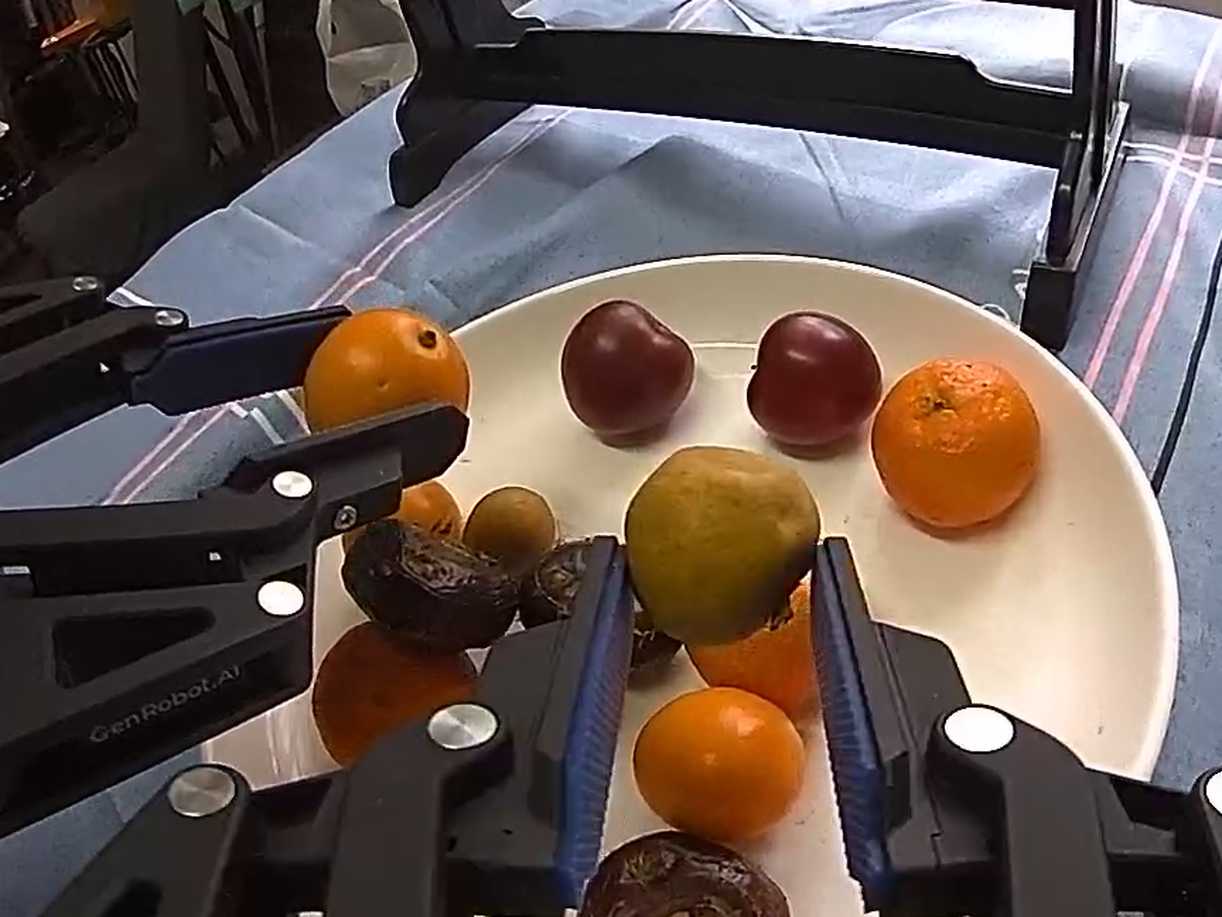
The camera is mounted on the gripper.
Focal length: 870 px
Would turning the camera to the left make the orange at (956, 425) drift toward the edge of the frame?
Yes
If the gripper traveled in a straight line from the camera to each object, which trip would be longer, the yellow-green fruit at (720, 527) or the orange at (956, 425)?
The orange
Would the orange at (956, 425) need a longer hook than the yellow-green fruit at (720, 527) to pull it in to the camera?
Yes
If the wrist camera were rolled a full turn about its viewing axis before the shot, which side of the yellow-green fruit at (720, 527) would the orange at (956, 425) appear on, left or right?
Right
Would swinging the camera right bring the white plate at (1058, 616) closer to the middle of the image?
Yes
